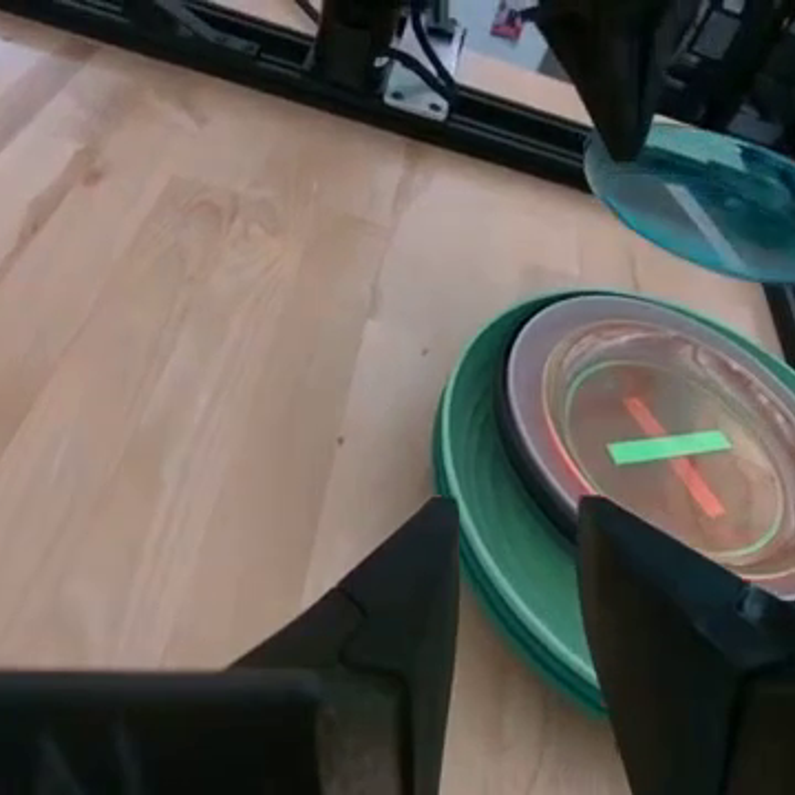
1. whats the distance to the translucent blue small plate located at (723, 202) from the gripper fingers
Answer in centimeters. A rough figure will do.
27 cm
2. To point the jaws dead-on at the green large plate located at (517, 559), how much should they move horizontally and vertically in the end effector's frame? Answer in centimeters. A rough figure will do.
right 2 cm, then down 11 cm
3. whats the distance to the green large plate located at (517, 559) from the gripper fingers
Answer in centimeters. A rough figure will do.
19 cm
